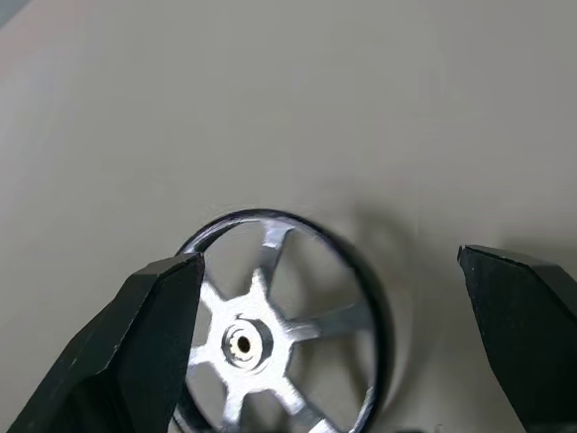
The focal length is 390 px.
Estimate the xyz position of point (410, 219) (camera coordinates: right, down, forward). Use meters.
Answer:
(0.039, 0.001, 0.123)

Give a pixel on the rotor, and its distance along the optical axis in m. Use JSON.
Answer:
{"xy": [272, 338], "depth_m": 0.117}

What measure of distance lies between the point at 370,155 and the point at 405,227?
0.102 feet

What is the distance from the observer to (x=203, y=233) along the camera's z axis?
162 mm

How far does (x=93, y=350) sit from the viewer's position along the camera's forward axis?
61 millimetres

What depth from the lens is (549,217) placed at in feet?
0.359

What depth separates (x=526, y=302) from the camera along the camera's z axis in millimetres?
76

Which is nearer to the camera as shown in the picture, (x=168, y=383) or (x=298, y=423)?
(x=168, y=383)

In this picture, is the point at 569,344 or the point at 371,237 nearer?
the point at 569,344

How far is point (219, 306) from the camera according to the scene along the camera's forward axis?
124 millimetres

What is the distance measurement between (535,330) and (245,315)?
0.252ft

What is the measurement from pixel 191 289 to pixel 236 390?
0.044 metres

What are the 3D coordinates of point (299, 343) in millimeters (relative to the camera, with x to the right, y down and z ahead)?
(4, 39, 118)

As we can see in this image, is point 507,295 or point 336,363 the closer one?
point 507,295

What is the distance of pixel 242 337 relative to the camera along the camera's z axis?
0.390ft

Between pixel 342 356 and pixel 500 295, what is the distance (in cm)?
4.8

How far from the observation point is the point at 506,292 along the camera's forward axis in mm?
83

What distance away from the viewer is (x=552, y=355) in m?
0.069
